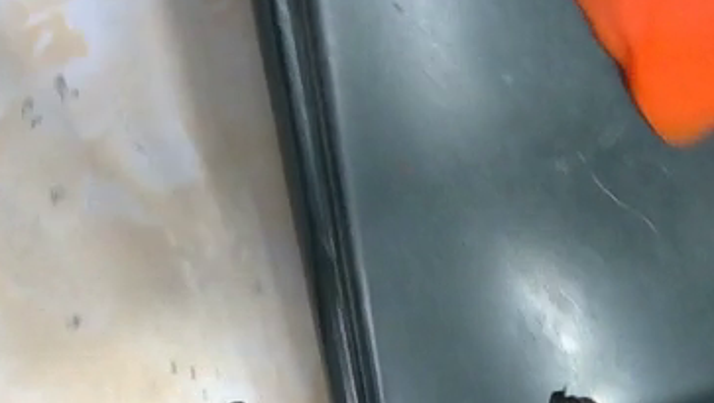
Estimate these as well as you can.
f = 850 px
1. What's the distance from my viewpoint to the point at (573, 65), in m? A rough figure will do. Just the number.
0.18
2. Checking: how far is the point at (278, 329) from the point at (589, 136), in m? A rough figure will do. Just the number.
0.08
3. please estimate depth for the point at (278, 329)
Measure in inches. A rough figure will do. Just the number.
7
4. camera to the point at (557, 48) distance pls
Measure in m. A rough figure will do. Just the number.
0.18
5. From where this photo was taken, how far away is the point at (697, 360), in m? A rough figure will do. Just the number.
0.24
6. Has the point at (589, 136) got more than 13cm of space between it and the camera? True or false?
true
